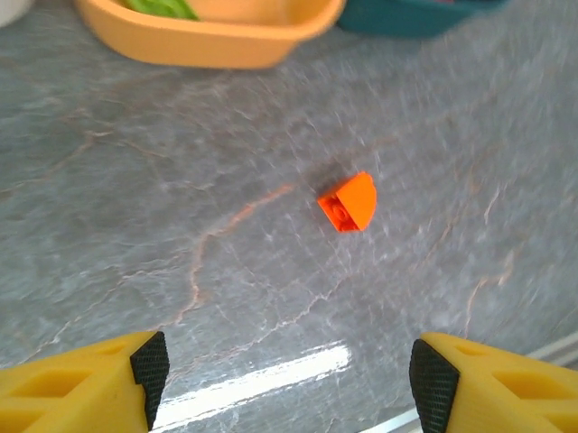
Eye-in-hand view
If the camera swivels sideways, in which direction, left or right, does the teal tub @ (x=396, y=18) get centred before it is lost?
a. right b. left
a
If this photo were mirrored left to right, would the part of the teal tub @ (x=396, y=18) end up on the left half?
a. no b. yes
b
